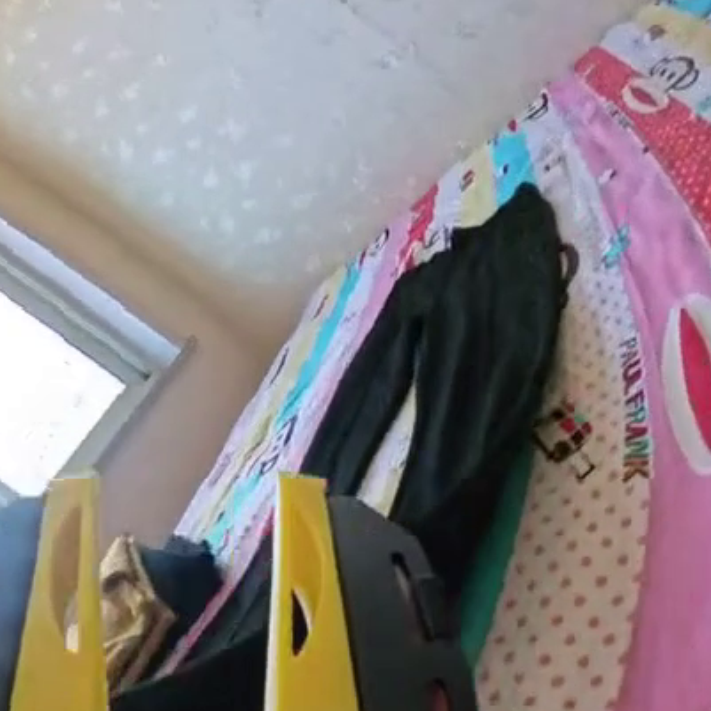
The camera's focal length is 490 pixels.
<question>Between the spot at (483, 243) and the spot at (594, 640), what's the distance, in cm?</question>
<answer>74.6 cm.</answer>
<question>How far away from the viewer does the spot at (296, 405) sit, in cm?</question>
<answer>124.9 cm.</answer>
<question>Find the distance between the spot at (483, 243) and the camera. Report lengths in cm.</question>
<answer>93.3 cm.</answer>
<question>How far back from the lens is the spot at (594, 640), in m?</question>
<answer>0.294 m.</answer>
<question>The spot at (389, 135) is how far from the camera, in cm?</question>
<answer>163.6 cm.</answer>
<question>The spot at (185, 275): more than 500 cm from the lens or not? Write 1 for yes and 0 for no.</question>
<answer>0</answer>
